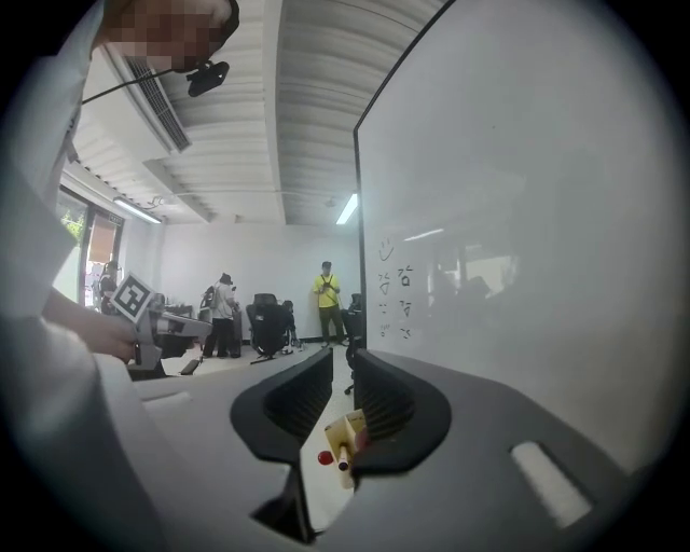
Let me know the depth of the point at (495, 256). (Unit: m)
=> Approximately 0.118 m
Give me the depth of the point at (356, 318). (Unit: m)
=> Approximately 1.594 m
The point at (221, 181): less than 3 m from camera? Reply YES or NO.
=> YES
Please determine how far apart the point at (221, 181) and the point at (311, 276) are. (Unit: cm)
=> Approximately 233.3 cm
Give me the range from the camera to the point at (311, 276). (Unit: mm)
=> Approximately 3369 mm
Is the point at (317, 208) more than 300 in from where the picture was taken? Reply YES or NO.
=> NO
